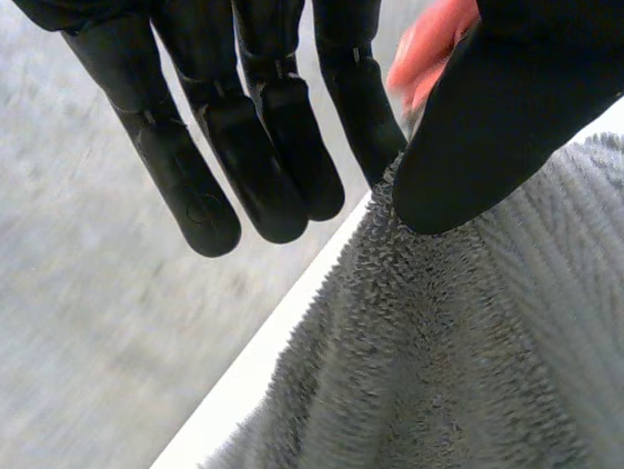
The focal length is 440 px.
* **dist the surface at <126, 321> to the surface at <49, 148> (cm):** 24
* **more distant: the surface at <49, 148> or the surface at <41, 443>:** surface at <49, 148>
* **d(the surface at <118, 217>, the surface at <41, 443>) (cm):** 28
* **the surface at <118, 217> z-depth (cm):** 59
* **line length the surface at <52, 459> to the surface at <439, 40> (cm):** 65
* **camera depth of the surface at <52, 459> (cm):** 47
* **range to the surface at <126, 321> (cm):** 56
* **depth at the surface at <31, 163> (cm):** 55
